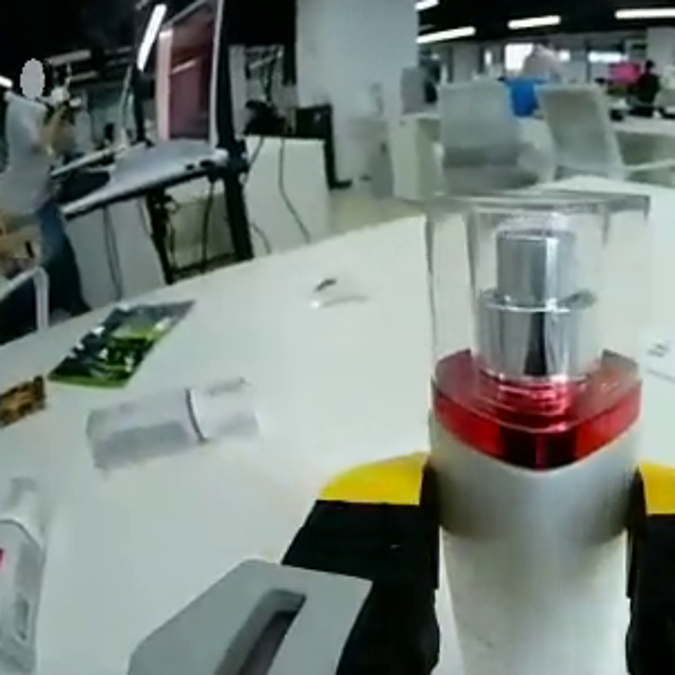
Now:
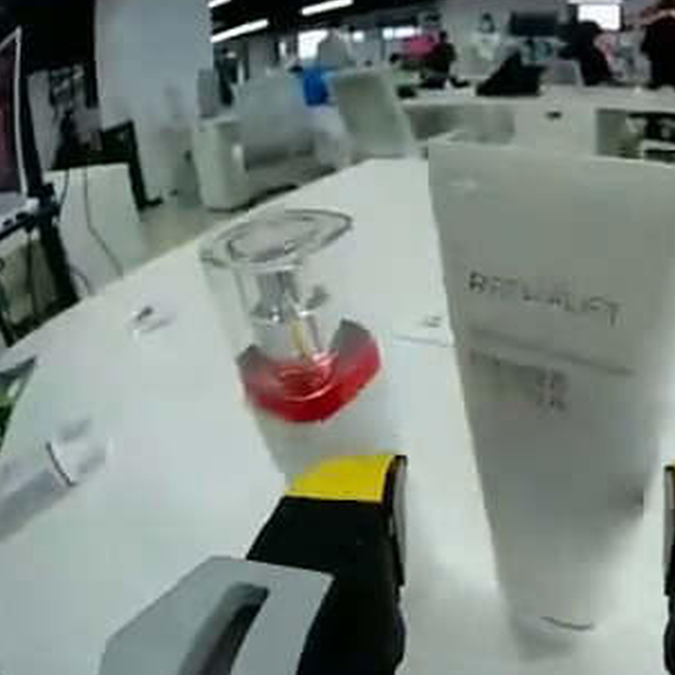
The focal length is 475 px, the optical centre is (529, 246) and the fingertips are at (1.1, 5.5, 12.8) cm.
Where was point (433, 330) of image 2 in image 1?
[659, 361]
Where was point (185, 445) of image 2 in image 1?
[352, 431]
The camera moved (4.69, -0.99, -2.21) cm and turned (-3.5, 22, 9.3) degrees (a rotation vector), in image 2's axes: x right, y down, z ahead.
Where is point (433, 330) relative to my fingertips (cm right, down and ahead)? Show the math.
Same point in image 1: (659, 361)
Lens distortion: too large to triangulate
Estimated depth ~ 37.4 cm
Right of the camera ~ -7.7 cm
Down from the camera ~ 6.8 cm
From the fingertips = (right, down, depth) - fingertips = (-7.7, 6.8, 37.4) - (1.1, 5.5, 12.8) = (-8.8, 1.3, 24.6) cm
Between the fingers? no
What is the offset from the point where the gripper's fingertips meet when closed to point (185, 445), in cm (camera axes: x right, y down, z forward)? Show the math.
Same point in image 1: (352, 431)
Lens distortion: too large to triangulate
Estimated depth ~ 23.0 cm
Right of the camera ~ -22.6 cm
Down from the camera ~ 13.0 cm
From the fingertips = (right, down, depth) - fingertips = (-22.6, 13.0, 23.0) - (1.1, 5.5, 12.8) = (-23.7, 7.5, 10.2) cm
Between the fingers? no
